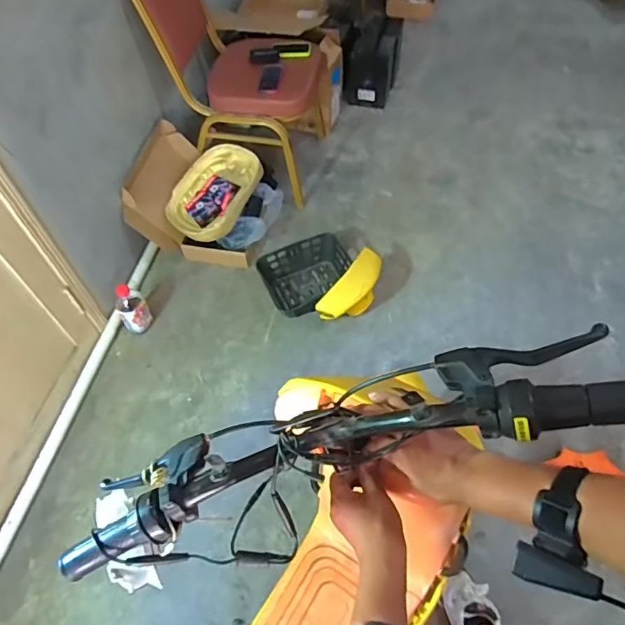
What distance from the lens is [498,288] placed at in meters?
1.755

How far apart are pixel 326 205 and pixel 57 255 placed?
107.5 cm

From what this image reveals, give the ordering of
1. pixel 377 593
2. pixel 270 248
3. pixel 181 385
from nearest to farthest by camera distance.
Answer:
pixel 377 593
pixel 181 385
pixel 270 248

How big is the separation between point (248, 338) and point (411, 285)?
0.620 metres

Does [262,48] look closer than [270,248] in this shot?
Yes

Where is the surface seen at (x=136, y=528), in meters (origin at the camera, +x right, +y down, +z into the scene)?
(-0.184, 0.225, 0.505)

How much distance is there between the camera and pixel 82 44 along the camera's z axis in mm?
1350

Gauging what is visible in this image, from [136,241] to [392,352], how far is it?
0.967 metres

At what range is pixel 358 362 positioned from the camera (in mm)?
1648

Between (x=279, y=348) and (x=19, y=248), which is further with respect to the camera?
(x=279, y=348)

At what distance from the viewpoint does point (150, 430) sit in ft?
4.915

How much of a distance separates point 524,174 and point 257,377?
1.432 meters

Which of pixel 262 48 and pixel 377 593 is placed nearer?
pixel 377 593

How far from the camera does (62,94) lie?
129.9 centimetres

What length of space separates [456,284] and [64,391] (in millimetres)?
1369

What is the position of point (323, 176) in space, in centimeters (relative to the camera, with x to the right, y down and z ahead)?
(4.8, -59.9, 217.2)

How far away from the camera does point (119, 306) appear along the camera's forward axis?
1.583 metres

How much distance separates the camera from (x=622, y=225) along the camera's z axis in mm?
1939

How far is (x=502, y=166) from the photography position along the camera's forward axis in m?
2.142

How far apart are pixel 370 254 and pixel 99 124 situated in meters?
0.944

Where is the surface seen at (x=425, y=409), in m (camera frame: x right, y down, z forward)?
(0.105, 0.090, 0.459)

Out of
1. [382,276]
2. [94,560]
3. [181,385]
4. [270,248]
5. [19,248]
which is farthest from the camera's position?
[270,248]

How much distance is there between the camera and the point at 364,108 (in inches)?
92.54
